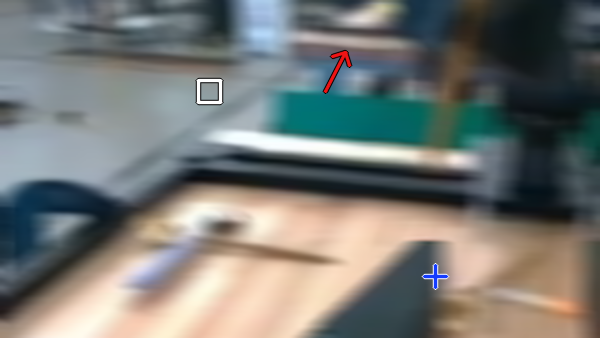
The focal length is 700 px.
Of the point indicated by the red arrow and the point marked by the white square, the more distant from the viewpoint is the point marked by the white square.
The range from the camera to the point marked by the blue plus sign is 0.1 m.
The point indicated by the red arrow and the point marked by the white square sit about 3.1 m from each other.
